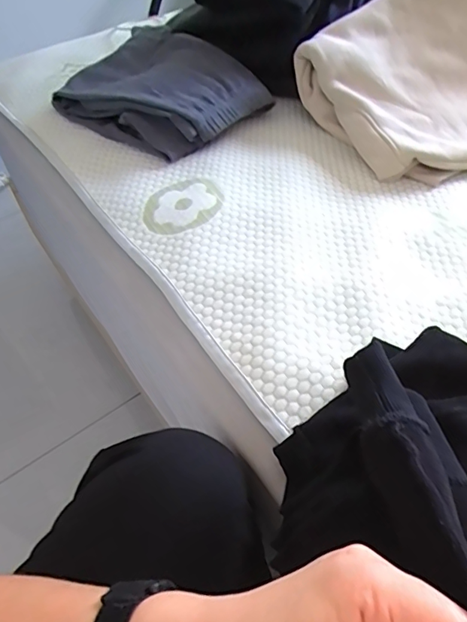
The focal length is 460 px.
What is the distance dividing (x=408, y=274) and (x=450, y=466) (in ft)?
0.82

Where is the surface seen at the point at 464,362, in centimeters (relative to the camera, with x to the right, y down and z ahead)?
(18.7, 4.2, 37.5)

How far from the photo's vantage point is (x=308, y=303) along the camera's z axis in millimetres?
463

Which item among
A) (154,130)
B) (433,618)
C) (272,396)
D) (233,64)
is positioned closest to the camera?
(433,618)

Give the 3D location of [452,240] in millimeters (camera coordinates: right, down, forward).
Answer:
(248, -80, 527)

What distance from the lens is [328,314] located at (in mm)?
459

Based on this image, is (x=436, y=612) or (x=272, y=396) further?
(x=272, y=396)

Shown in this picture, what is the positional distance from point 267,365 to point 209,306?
0.308ft

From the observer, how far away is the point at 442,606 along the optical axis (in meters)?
0.17

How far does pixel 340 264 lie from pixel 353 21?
0.39 metres

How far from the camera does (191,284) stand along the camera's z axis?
48.8 cm

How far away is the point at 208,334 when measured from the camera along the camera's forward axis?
0.45m

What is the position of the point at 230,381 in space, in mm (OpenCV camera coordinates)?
(-2, 63, 410)

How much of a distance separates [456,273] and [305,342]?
0.19 meters

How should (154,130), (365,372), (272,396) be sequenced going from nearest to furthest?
1. (365,372)
2. (272,396)
3. (154,130)

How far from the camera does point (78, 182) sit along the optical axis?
620 millimetres

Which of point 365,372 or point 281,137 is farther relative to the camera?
point 281,137

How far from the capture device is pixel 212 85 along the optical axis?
63.4cm

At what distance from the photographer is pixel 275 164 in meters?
0.62

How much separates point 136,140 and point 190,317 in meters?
0.32

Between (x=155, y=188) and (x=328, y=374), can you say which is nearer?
(x=328, y=374)

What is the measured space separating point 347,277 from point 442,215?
170 millimetres

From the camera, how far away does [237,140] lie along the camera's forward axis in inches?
26.18
